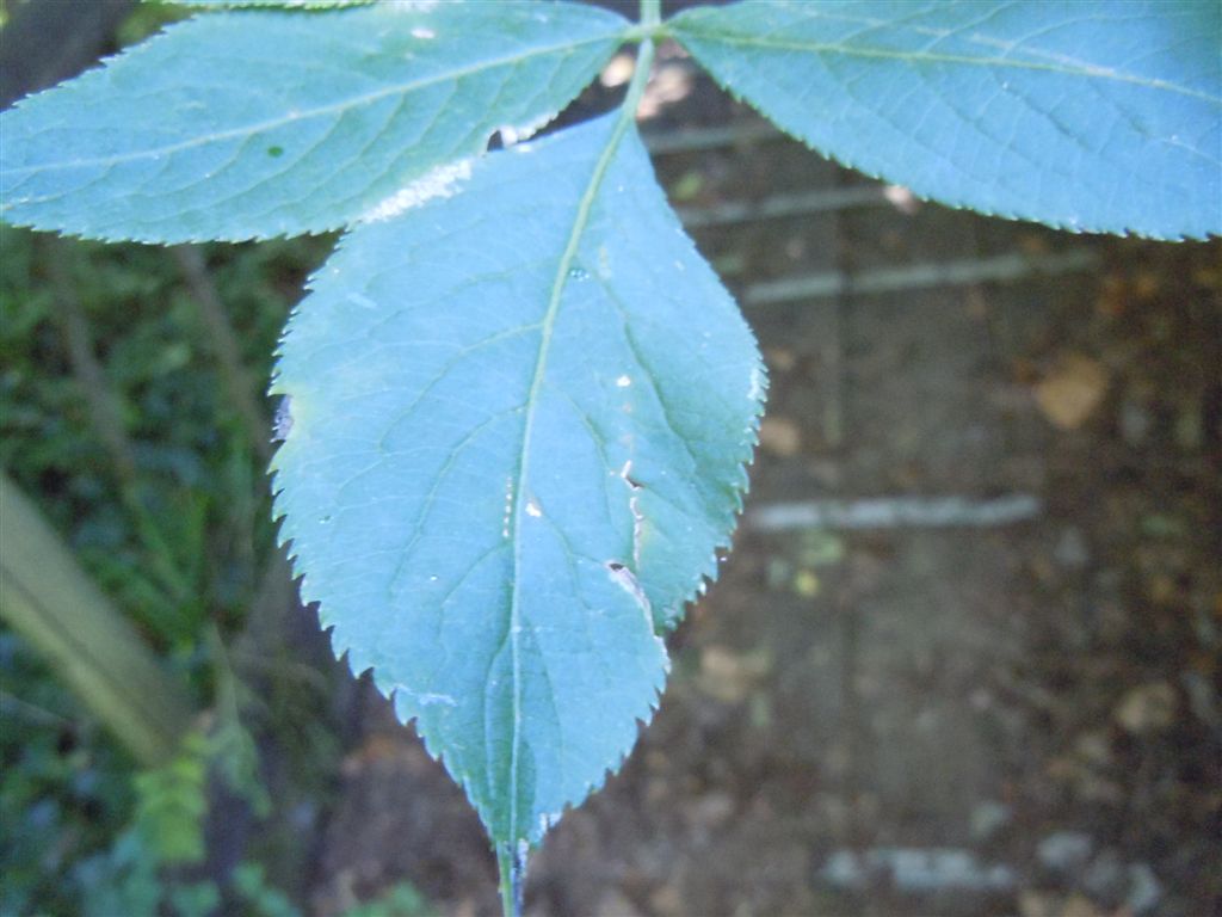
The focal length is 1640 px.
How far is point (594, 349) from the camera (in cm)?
21.2
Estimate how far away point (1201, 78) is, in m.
0.21
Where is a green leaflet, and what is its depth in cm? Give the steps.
Location: (519, 457)
Opposite edges: (495, 836), (544, 140)
Span in the image = √((544 − 495)² + (836 − 140)²) = 698 px
True span ≈ 8.8 cm
Distance = focal length × true span ÷ span in the image = 1640 × 8.8 ÷ 698 = 20.7 cm
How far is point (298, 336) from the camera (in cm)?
21.0
